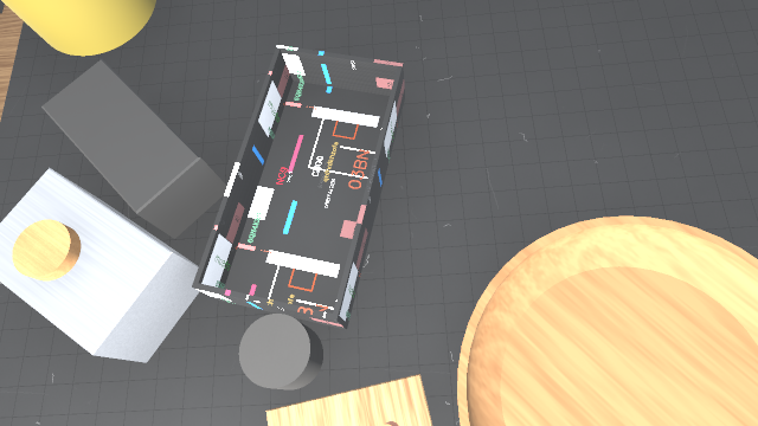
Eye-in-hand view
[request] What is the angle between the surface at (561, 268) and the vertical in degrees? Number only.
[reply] 64
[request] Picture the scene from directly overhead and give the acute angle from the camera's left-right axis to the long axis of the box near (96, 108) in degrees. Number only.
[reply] 45
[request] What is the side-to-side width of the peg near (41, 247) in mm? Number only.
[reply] 24
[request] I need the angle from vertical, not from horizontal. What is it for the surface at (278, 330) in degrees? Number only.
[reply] 90
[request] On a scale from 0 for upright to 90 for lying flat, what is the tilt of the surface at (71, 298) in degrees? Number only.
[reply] 90
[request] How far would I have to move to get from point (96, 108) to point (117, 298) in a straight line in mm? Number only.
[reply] 93
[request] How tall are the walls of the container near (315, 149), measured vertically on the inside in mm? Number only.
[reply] 26
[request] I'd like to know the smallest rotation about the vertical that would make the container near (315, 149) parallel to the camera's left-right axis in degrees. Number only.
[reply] 77
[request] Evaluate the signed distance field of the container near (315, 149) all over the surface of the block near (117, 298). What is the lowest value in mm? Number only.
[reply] 7
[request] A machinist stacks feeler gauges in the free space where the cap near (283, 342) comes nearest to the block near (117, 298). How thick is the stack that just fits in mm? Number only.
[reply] 40
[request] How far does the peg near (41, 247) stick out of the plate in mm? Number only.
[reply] 7
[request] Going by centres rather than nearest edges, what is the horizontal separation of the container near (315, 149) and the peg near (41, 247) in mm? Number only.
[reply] 106
